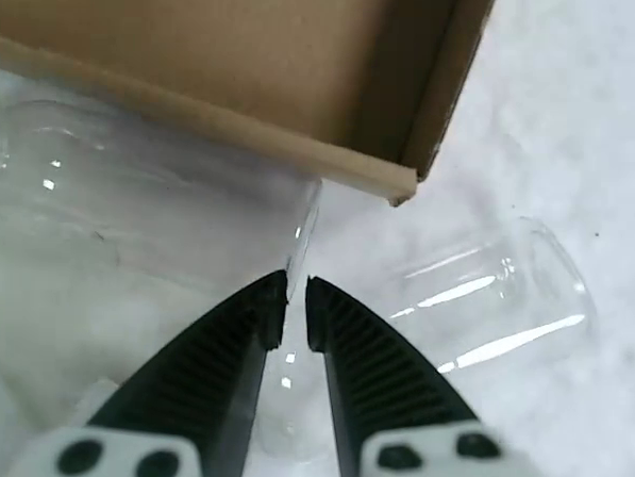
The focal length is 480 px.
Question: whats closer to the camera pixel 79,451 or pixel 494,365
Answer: Looks like pixel 79,451.

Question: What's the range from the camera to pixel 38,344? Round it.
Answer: 17 centimetres from the camera.

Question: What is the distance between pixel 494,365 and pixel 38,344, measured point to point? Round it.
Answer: ~16 centimetres

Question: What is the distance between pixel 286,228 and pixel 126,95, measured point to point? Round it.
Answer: That's roughly 7 centimetres.

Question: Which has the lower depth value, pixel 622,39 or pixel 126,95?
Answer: Pixel 126,95 is closer to the camera.

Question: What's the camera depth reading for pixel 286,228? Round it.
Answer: About 17 centimetres from the camera.

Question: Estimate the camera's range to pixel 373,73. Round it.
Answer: Roughly 17 centimetres from the viewpoint.

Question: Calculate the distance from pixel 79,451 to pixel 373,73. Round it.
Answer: Looks like 14 centimetres.

